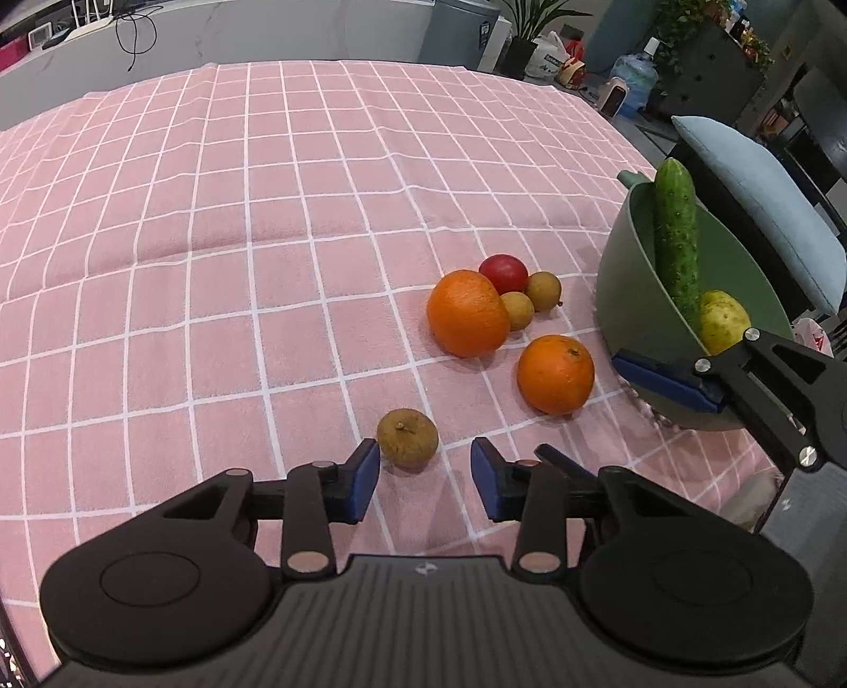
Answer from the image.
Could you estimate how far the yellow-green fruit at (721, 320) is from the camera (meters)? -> 0.234 metres.
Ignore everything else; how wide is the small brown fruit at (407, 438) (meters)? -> 0.028 metres.
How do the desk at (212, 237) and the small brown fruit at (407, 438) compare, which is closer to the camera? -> The small brown fruit.
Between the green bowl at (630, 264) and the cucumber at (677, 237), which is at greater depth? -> The cucumber.
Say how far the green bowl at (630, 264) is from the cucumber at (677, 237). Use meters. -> 0.076 metres.
